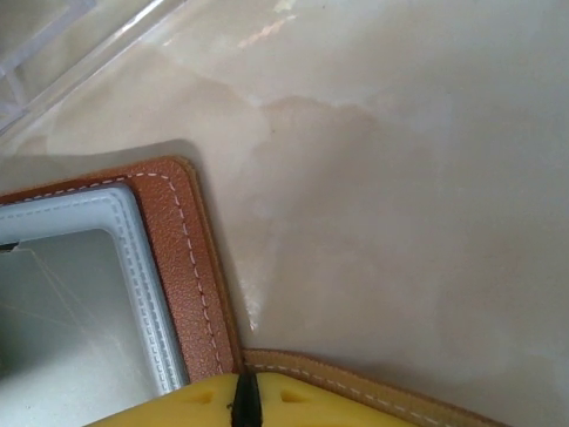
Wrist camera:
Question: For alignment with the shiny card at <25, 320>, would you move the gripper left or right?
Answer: Left.

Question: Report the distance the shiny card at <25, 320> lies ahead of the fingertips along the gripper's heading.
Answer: Roughly 0.6in.

